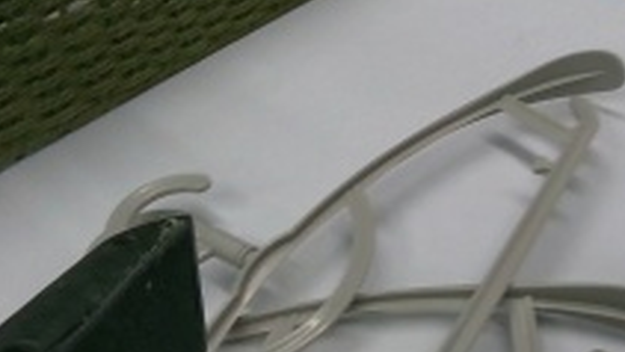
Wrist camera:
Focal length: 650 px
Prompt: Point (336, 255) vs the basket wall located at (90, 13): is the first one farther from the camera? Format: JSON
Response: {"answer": false}

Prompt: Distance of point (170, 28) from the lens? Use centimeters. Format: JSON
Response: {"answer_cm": 44.7}

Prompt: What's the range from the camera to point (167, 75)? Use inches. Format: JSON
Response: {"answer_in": 18.1}

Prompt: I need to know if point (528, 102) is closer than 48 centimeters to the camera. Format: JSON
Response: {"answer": true}

